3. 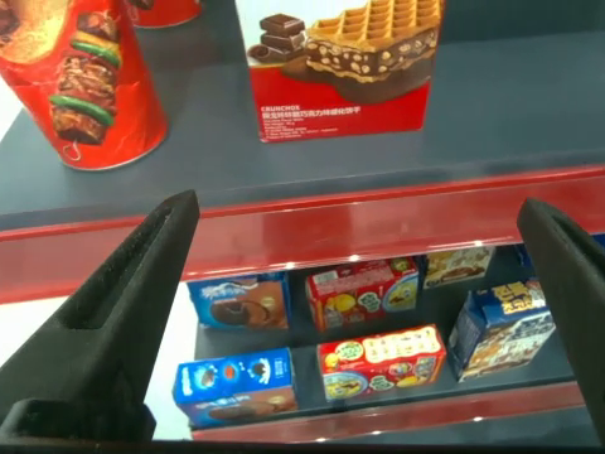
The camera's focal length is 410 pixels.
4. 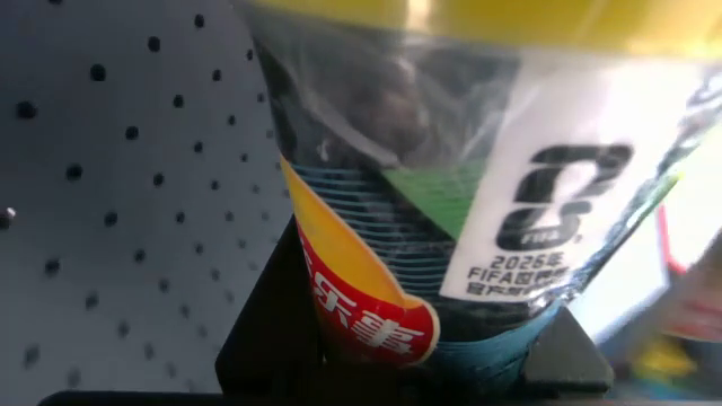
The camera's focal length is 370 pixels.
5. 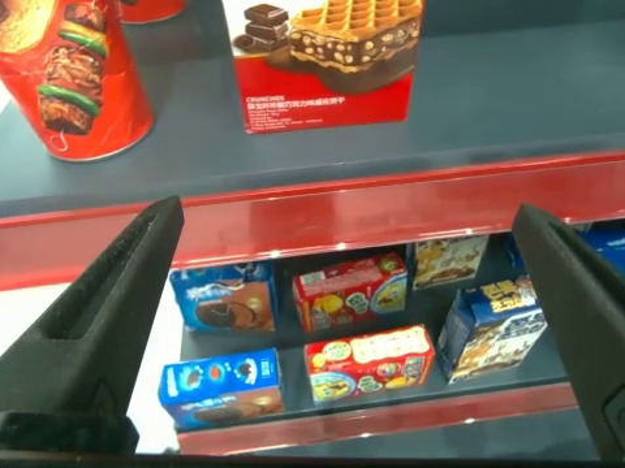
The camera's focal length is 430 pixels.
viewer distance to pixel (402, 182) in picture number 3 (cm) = 22.1
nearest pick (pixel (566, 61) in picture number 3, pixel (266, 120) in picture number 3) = pixel (266, 120) in picture number 3
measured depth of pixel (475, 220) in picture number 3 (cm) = 22.4
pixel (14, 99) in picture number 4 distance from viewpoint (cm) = 11.5
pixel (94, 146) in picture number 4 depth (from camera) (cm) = 13.6
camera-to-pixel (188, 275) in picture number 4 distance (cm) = 19.5
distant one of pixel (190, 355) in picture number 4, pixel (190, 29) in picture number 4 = pixel (190, 355) in picture number 4
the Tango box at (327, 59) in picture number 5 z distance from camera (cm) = 22.3
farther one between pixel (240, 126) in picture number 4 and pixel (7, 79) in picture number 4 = pixel (240, 126) in picture number 4
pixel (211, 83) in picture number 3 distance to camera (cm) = 29.7
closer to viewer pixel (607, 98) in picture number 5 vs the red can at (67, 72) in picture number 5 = red can at (67, 72) in picture number 5
